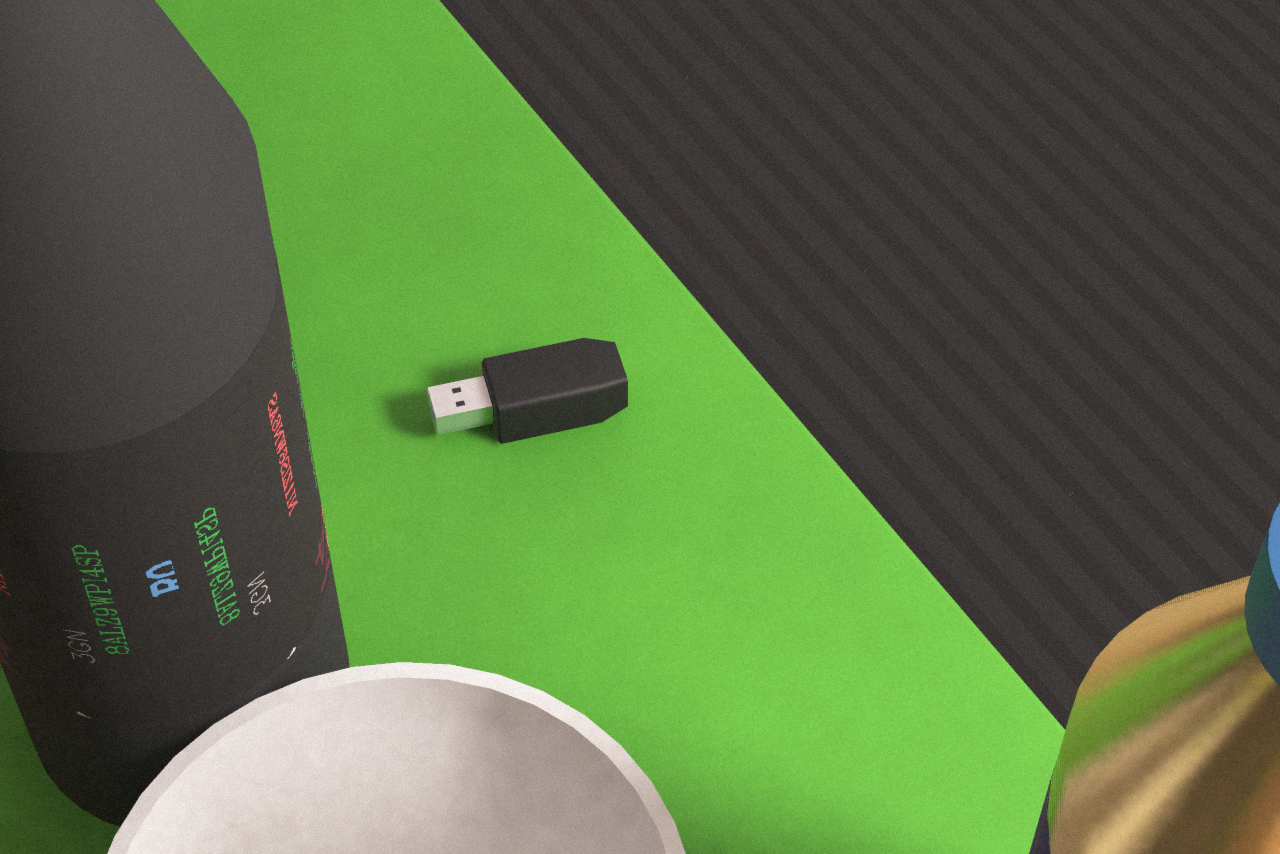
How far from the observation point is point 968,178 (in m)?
1.556

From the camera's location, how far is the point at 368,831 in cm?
41.3

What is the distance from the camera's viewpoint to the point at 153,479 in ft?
1.121

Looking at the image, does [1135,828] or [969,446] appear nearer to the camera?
[1135,828]

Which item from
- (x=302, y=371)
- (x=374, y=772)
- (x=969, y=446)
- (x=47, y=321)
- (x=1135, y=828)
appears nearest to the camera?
(x=1135, y=828)

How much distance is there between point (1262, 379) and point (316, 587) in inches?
45.01

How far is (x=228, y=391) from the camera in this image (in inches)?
13.40

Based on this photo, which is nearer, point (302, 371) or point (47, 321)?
point (47, 321)

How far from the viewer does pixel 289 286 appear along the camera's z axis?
0.502m

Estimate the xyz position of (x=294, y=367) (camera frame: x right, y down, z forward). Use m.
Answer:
(-0.054, -0.009, 0.368)

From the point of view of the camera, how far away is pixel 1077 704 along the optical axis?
1.009 feet

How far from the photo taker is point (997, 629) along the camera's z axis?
52.81 inches

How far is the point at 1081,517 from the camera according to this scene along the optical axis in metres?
1.389

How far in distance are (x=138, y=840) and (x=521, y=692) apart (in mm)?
67

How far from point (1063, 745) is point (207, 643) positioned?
5.66 inches

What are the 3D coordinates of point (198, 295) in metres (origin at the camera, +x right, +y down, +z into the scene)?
(-0.061, -0.018, 0.322)

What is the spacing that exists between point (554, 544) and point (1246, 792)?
205 millimetres

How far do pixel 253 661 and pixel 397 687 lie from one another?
1.03 inches

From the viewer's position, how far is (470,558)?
1.508 feet

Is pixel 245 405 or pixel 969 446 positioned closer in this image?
pixel 245 405

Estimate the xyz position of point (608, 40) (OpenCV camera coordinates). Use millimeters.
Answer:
(-22, -269, 1636)

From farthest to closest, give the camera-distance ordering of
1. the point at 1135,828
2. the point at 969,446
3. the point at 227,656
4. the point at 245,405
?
the point at 969,446, the point at 227,656, the point at 245,405, the point at 1135,828

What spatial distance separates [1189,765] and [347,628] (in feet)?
0.678
